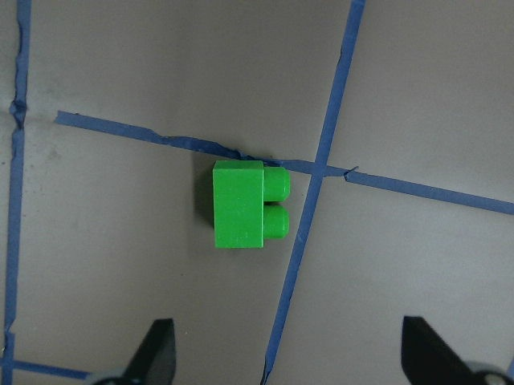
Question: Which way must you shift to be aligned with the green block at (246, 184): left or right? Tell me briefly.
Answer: Easy: left.

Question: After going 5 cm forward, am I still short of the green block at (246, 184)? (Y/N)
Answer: Y

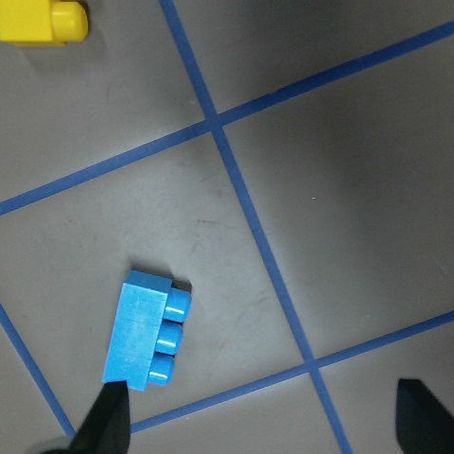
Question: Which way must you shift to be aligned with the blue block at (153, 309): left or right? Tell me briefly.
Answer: Easy: left.

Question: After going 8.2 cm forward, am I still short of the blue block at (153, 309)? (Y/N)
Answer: Y

